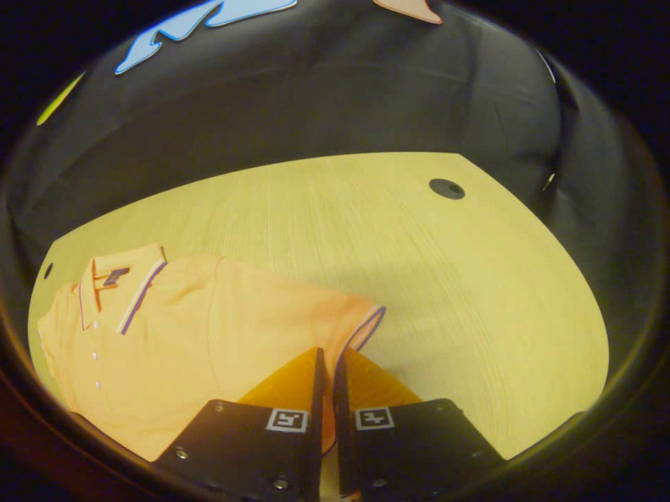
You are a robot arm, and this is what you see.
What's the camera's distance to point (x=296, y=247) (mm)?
Maybe 202 millimetres.
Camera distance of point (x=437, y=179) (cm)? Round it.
Roughly 29 centimetres from the viewpoint.
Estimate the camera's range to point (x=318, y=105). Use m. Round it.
0.28 metres.
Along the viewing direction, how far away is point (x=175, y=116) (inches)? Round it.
9 inches from the camera.
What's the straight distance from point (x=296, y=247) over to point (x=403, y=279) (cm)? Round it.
It comes to 10 centimetres.
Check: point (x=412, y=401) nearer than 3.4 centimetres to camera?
No.
